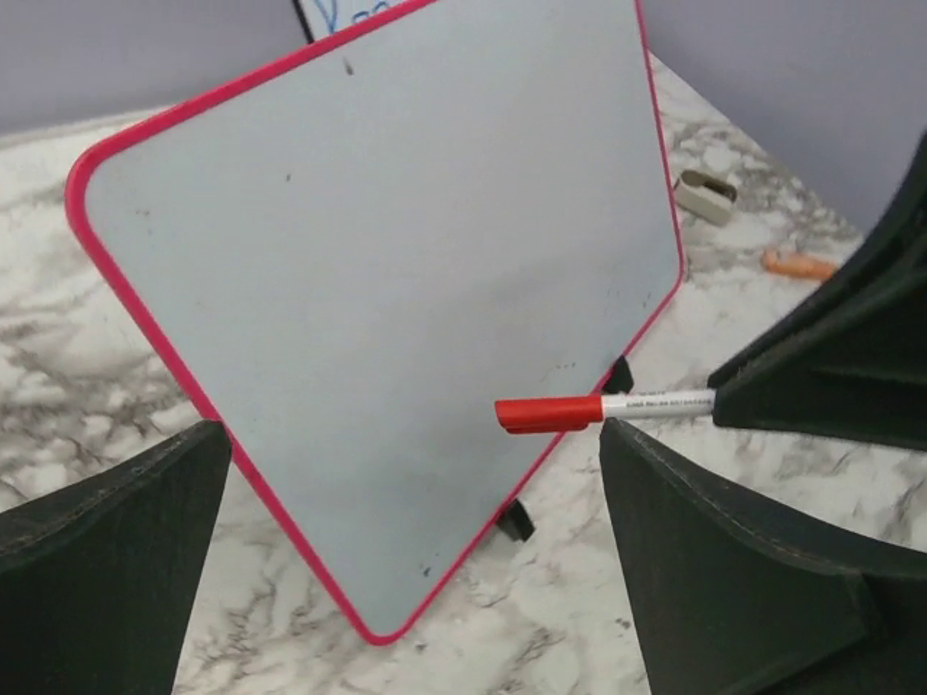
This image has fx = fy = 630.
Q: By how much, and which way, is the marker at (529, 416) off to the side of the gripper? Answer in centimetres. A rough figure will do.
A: 4 centimetres to the right.
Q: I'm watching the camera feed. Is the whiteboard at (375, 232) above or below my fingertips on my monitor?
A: Above.
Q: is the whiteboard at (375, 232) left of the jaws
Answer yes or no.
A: Yes.
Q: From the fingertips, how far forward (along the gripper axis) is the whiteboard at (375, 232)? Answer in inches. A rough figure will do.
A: 7 inches.
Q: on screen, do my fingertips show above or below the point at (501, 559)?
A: Above.
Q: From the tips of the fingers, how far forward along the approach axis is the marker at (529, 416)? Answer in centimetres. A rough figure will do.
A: 6 centimetres.
